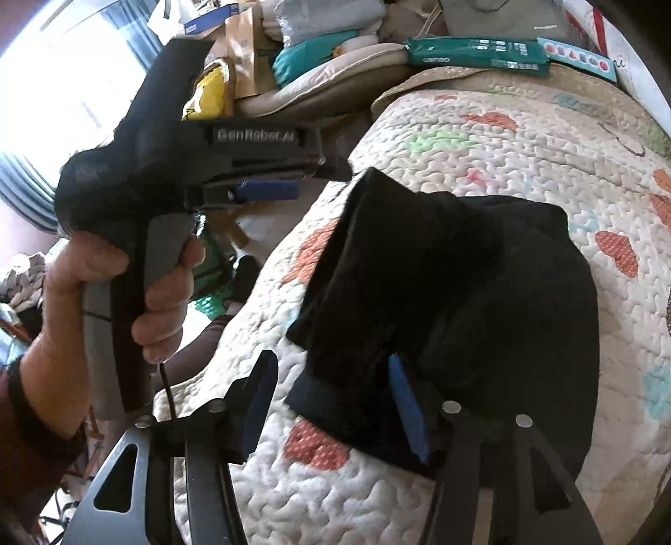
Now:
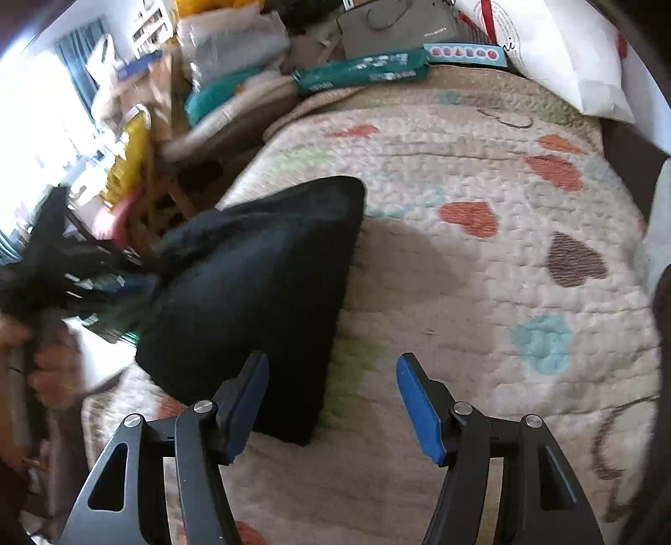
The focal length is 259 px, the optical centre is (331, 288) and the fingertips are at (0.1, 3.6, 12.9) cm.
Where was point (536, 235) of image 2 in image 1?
[660, 283]
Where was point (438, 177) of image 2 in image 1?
[587, 198]
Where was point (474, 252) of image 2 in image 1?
[623, 291]
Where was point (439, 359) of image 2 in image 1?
[601, 396]
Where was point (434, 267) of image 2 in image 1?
[598, 301]
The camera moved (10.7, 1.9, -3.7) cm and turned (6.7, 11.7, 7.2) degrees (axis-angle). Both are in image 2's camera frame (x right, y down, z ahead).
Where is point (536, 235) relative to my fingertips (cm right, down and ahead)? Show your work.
In image 1: (660, 283)
Lens distortion: too large to triangulate
Depth ≈ 18.6 cm
Right of the camera ≈ 19.7 cm
Down from the camera ≈ -5.1 cm
From the fingertips = (right, down, depth) − fingertips = (19.7, -5.1, 18.6) − (0.1, 3.6, 12.9) = (19.6, -8.7, 5.7) cm
If I closed now, would that point be between the fingertips? no
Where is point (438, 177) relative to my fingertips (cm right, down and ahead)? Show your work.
In image 1: (587, 198)
Lens distortion: too large to triangulate
Depth ≈ 26.7 cm
Right of the camera ≈ 12.6 cm
Down from the camera ≈ -13.1 cm
From the fingertips = (right, down, depth) − fingertips = (12.6, -13.1, 26.7) − (0.1, 3.6, 12.9) = (12.5, -16.7, 13.8) cm
If I closed now, would that point be between the fingertips? no
